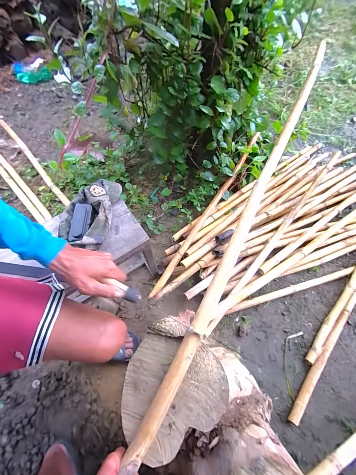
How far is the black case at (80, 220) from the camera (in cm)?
50.3
